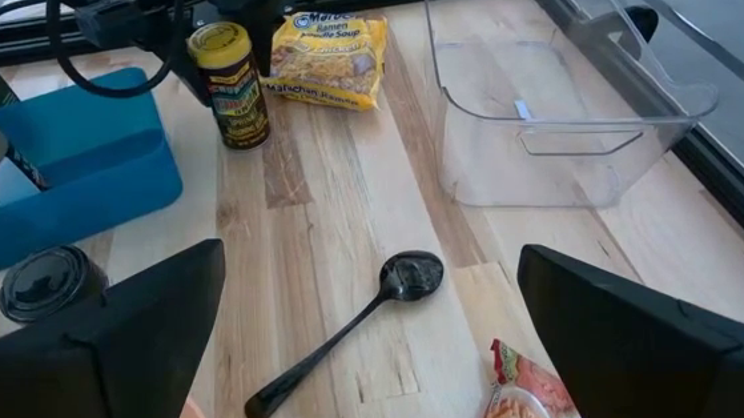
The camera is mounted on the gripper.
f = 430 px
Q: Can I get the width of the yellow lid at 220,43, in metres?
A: 0.044 metres.
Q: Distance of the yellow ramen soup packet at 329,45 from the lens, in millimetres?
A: 442 millimetres.
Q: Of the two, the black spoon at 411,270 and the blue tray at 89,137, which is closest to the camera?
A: The black spoon.
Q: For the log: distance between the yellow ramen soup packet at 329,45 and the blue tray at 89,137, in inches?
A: 10.1 inches.
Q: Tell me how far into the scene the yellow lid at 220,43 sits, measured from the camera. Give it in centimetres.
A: 33.8 centimetres.
